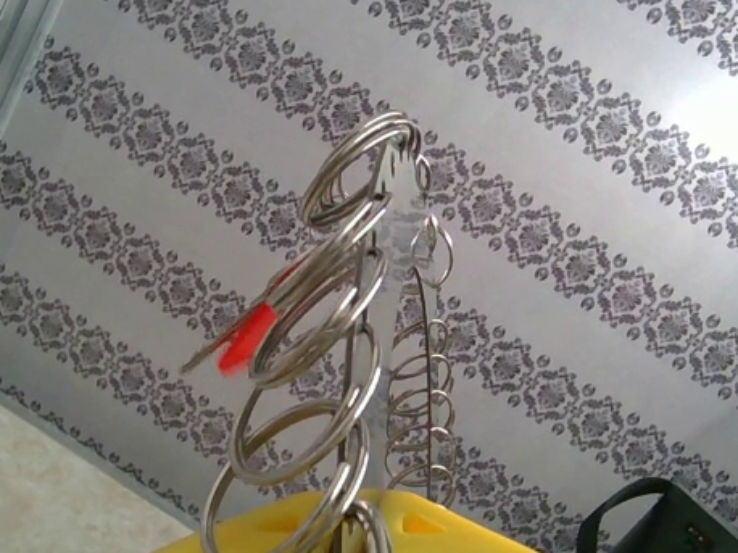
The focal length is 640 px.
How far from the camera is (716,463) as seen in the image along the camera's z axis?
2.328 ft

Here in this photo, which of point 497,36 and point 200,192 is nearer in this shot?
point 497,36

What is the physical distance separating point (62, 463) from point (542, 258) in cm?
56.7

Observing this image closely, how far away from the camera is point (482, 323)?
2.313 feet

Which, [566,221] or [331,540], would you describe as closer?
[331,540]

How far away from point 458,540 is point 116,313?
0.744 metres

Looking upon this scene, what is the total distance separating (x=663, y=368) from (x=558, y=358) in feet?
0.366

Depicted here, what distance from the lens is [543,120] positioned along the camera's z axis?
2.167ft

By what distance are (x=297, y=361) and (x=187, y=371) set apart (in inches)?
27.11

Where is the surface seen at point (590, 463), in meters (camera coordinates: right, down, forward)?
(0.251, 0.213, 0.722)

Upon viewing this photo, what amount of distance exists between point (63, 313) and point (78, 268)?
0.061 m

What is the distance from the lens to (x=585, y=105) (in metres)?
0.654

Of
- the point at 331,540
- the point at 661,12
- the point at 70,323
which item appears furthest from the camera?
the point at 70,323

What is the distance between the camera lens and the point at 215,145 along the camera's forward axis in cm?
70.0

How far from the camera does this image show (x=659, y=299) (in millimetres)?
682

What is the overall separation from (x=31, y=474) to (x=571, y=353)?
588 mm

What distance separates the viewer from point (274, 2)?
0.665 meters

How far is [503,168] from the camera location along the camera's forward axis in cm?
67.3

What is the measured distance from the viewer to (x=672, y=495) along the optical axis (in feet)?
0.948

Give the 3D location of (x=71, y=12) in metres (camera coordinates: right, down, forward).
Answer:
(-0.328, -0.291, 0.688)

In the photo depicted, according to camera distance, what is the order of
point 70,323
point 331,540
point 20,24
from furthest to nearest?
point 70,323, point 20,24, point 331,540

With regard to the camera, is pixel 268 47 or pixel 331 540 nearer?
pixel 331 540

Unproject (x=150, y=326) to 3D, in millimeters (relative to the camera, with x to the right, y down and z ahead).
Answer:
(-261, 60, 747)
